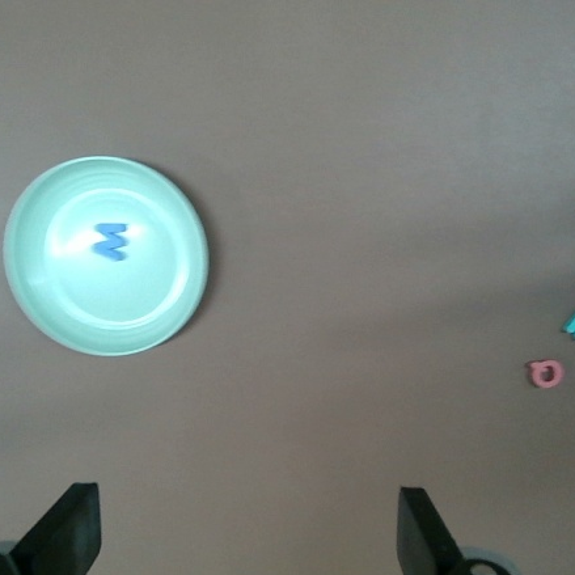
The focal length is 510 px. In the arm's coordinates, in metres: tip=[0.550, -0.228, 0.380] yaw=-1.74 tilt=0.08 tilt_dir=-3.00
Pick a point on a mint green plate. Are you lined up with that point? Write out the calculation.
Mint green plate: pixel (108, 248)
Where the gripper would land: (263, 319)
Offset right in the picture: about -0.158 m
Offset up in the picture: about 0.081 m
Picture right, in the arm's axes = (cos(yaw), sin(yaw)) = (cos(-1.74), sin(-1.74)) = (-0.168, -0.986)
Picture up, in the arm's axes = (-sin(yaw), cos(yaw)) = (0.986, -0.168)
Move = offset right * picture right + offset up * picture up = -0.158 * (-0.168, -0.986) + 0.081 * (0.986, -0.168) = (0.106, 0.142) m
New position = tip + move = (0.550, -0.228) + (0.106, 0.142) = (0.656, -0.086) m
Length of the move = sqrt(0.106^2 + 0.142^2) = 0.177 m
Lined up (within 0.02 m)? 0.177 >= 0.02, so no
